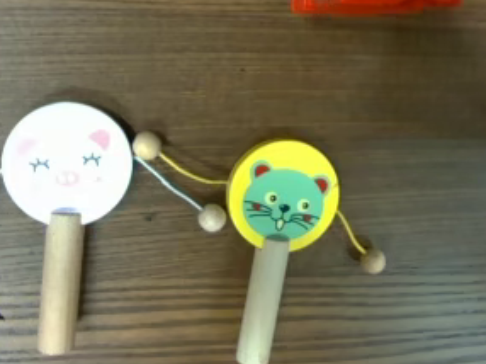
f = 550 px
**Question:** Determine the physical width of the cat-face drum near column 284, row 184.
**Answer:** About 2.0 inches

